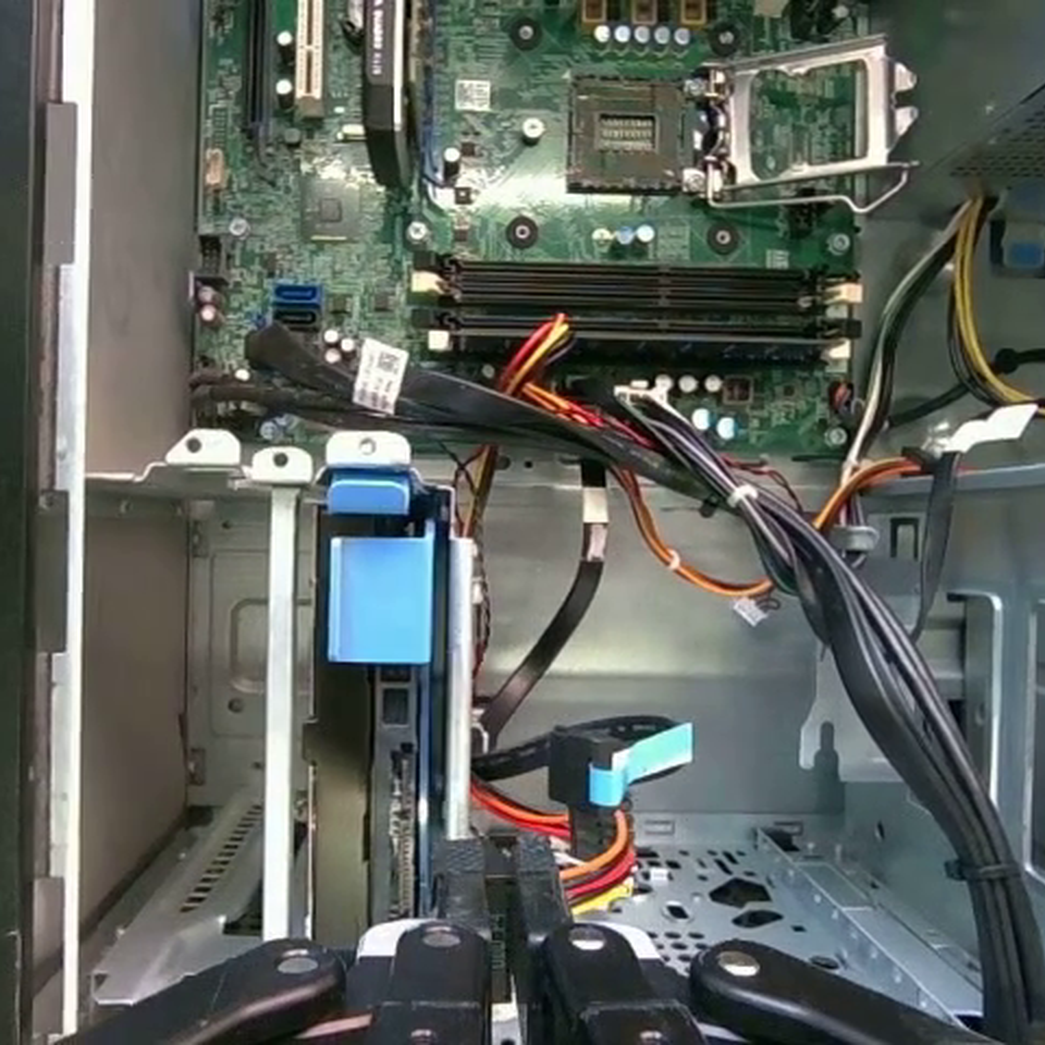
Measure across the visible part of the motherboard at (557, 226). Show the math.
Real size ≈ 24.4 cm
Edges: (199, 226), (856, 226)
Apparent size = 856 - 199 = 657 px
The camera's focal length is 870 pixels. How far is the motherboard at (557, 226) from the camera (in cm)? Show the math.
Depth = focal length * real size / apparent size = 870 * 24.4 / 657 = 32.3 cm
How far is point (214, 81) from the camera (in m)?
0.319
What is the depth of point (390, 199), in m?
0.319
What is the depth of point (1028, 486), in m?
0.222
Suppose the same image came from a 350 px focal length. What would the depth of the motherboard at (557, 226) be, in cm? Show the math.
Depth = focal length * real size / apparent size = 350 * 24.4 / 657 = 13.0 cm
